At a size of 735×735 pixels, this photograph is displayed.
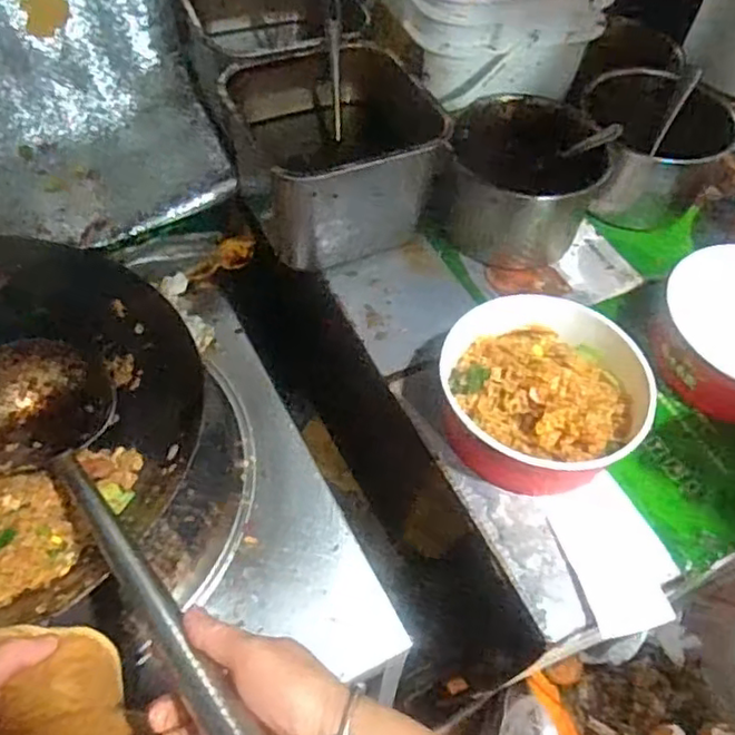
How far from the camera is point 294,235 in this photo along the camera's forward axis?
0.658 metres

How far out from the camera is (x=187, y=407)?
1.914 ft

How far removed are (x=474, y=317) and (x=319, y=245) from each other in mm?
164

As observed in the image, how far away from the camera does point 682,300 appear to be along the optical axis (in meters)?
0.592

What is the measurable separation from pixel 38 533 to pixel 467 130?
53.8 cm

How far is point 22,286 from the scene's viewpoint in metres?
0.674

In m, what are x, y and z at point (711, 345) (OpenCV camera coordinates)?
(0.277, -0.017, 0.572)

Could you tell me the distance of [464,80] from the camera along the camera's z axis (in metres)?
0.681

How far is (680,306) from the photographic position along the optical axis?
1.932ft

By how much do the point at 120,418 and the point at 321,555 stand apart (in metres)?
0.217

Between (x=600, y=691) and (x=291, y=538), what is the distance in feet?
1.541

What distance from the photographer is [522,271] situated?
69.6 centimetres

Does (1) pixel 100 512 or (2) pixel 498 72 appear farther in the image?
(2) pixel 498 72

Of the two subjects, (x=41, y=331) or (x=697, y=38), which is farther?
(x=697, y=38)

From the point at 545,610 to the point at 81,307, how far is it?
49.1cm

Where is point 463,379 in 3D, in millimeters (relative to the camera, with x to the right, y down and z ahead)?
(77, 9, 570)

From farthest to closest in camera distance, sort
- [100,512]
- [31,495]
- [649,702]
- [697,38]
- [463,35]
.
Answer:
[697,38] → [649,702] → [463,35] → [31,495] → [100,512]

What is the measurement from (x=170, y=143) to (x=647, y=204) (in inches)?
21.15

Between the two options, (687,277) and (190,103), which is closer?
(687,277)

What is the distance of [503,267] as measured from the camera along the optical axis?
69.9 centimetres

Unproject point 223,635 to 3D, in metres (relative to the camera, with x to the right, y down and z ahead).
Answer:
(-0.076, 0.141, 0.373)

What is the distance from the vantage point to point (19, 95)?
2.766ft

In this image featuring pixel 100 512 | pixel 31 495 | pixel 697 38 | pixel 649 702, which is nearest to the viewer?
pixel 100 512
